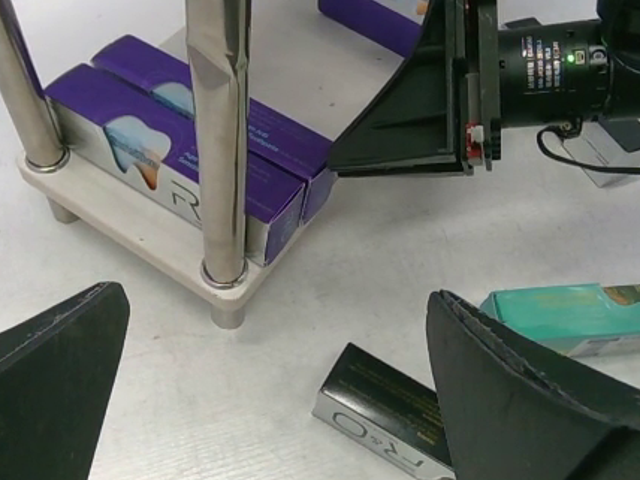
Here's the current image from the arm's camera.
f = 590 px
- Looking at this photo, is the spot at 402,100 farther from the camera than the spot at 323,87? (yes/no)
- No
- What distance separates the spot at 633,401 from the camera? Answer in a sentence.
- Judging by eye, the spot at 633,401 is 0.083 m from the camera.
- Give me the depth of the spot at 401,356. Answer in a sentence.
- The spot at 401,356 lies at roughly 0.427 m from the camera.
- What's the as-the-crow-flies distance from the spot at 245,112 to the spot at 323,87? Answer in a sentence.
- The spot at 245,112 and the spot at 323,87 are 0.237 m apart.
